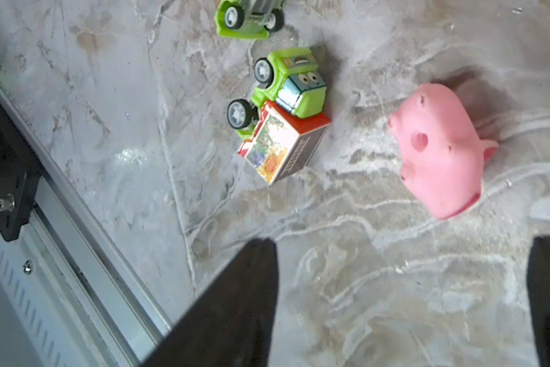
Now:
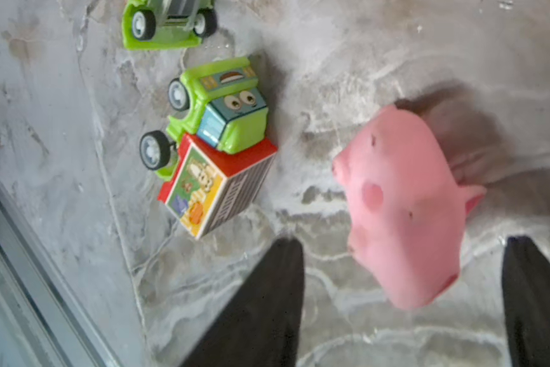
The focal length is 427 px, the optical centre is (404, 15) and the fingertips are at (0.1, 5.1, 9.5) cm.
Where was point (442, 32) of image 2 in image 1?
[469, 29]
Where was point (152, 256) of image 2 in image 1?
[207, 217]
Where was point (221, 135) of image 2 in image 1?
[295, 102]
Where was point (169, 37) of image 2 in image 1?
[248, 29]
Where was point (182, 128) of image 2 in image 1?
[264, 96]
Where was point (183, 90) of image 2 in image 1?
[268, 66]
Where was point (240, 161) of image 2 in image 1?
[307, 124]
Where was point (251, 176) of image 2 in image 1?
[311, 141]
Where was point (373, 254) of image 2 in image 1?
[420, 181]
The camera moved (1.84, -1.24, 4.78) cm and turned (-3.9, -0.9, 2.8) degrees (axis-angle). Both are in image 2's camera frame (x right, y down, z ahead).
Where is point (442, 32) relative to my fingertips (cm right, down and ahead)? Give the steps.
Same point in image 1: (469, 29)
Lens distortion: small
Corrected for the turn = (469, 29) rotated by (3.9, 0.9, -2.8) degrees = (476, -3)
Disparity in y = -3 - 32 = -35 px
Pixels from centre = -3 - 15 = -18 px
Depth = (focal length × move down - pixels from centre × move ahead) / disparity = (427 × (-1.24) - (-18) × 4.78) / (-35) = (-529.48 - (-86.04)) / (-35) = -443.44 / (-35) = 12.7 cm
Right of the camera = (x - centre x) × depth / focal length = (442 - 404) × 12.7 / 427 = 1.1 cm
Down from the camera = (y - centre y) × depth / focal length = (32 - 15) × 12.7 / 427 = 0.5 cm
Offset = (right, down, depth) - fingertips = (1.1, 0.5, 12.7) - (0.1, 5.1, 9.5) = (1.0, -4.6, 3.2) cm
Between the fingers? no
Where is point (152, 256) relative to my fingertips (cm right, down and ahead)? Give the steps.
Same point in image 1: (207, 217)
Lens distortion: small
Corrected for the turn = (207, 217) rotated by (3.9, 0.9, -2.8) degrees = (230, 190)
Disparity in x = 230 - 152 = 78 px
Pixels from centre = 230 - 404 = -174 px
Depth = (focal length × move right - pixels from centre × move ahead) / disparity = (427 × 1.84 - (-174) × 4.78) / 78 = (785.68 - (-831.72)) / 78 = 1617.4 / 78 = 20.7 cm
Right of the camera ≈ -12.2 cm
Down from the camera ≈ 10.8 cm
Offset = (right, down, depth) - fingertips = (-12.2, 10.8, 20.7) - (0.1, 5.1, 9.5) = (-12.3, 5.7, 11.2) cm
Between the fingers? no
